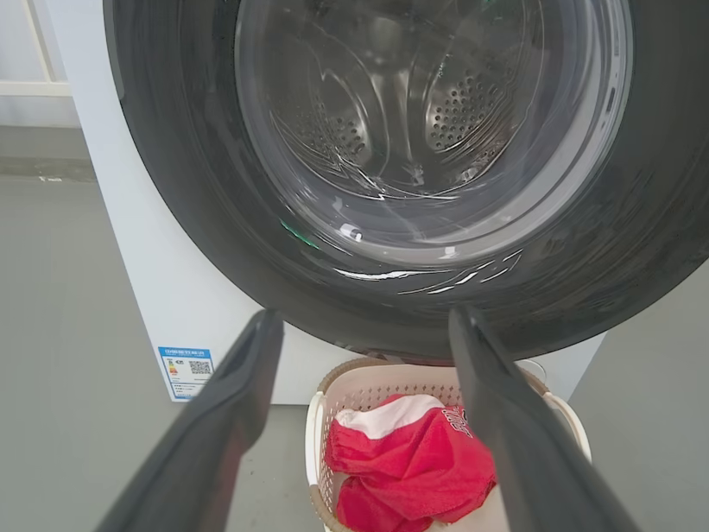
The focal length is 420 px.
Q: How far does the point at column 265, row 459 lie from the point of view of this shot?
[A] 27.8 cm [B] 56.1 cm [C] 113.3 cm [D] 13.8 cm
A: [B]
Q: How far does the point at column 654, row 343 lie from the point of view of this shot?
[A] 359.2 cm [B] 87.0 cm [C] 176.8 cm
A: [B]
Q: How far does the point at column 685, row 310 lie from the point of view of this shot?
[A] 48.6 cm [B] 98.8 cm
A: [B]
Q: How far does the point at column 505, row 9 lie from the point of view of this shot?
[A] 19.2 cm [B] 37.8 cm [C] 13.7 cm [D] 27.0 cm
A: [B]
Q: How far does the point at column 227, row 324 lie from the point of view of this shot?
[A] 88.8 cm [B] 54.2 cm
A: [B]
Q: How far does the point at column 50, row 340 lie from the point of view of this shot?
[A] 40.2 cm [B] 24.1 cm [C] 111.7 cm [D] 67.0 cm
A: [D]
